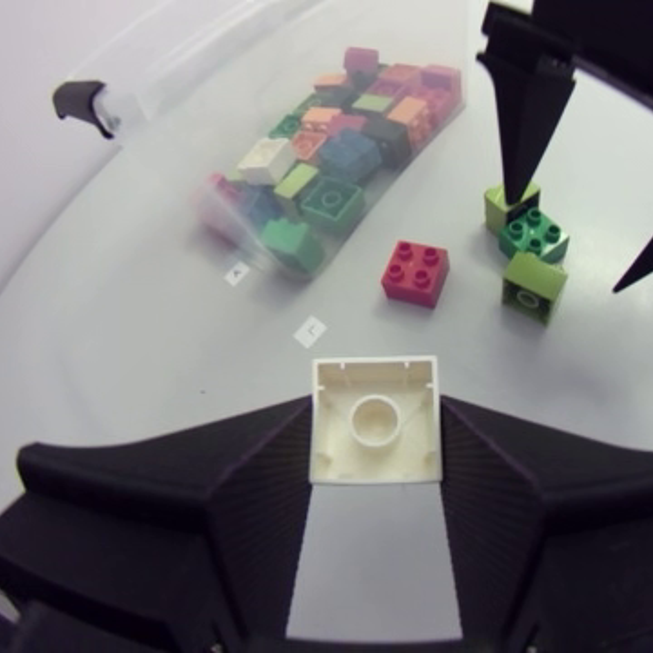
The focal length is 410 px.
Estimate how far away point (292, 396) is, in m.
0.24
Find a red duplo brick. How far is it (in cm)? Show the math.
Pixel: (414, 272)
Endpoints: (386, 266), (445, 280)
Size in pixels = √((445 − 386)² + (280 − 266)²) = 61 px
True size ≈ 3.5 cm
Distance from the camera = focal length × true size ÷ size in pixels = 410 × 3.5 ÷ 61 = 23.5 cm
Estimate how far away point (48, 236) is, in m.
0.43
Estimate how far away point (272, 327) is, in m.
0.27
